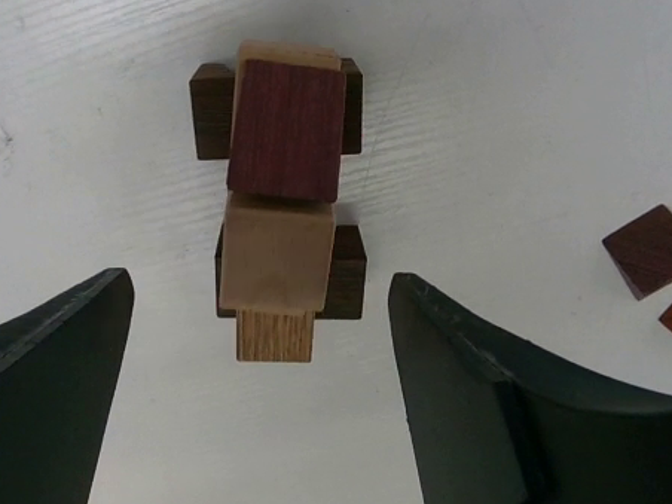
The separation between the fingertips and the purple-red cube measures 4.3 cm.
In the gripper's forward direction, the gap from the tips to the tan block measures 1.1 cm.
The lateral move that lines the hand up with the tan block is 0.4 cm right.
